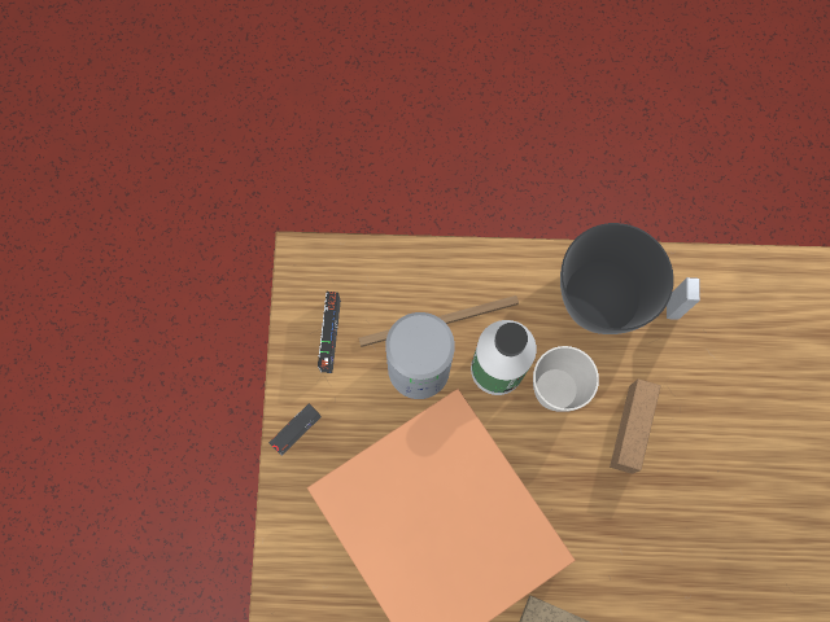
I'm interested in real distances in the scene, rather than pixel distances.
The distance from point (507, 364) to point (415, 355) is 0.088 m.
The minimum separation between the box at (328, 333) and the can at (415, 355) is 0.059 m.
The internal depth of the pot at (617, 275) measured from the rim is 0.077 m.
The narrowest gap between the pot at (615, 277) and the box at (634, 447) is 0.049 m.
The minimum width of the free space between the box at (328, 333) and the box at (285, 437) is 0.038 m.
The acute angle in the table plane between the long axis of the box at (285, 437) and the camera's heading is 43 degrees.
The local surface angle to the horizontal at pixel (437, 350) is 0 degrees.
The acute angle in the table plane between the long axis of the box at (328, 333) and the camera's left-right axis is 85 degrees.
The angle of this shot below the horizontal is 75 degrees.
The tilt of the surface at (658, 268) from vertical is 10 degrees.
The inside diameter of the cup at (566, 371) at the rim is 0.062 m.
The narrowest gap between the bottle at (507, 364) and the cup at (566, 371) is 0.005 m.
